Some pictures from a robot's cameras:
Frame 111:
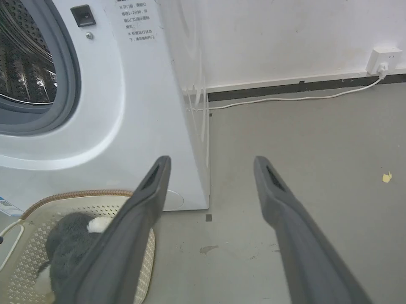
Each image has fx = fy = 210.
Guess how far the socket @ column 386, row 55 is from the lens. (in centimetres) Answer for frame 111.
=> 71.8 cm
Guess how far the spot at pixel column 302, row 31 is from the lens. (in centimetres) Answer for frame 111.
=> 69.9 cm
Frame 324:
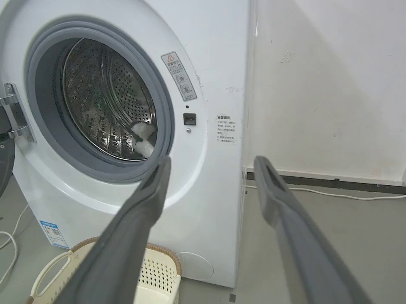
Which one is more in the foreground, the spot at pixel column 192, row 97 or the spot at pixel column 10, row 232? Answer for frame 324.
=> the spot at pixel column 192, row 97
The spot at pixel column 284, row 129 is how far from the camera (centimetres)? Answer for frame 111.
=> 73.3 cm
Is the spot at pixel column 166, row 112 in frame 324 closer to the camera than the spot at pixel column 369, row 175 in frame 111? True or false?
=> true
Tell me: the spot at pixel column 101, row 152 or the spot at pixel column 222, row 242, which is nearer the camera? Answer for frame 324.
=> the spot at pixel column 222, row 242
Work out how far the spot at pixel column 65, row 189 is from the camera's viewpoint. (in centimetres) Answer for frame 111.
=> 48.1 cm
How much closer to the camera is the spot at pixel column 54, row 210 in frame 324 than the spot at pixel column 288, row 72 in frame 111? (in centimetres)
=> 22.6 cm
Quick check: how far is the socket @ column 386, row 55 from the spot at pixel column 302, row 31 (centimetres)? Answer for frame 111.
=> 33.4 cm
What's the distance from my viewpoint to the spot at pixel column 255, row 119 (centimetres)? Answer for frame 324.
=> 86.9 cm
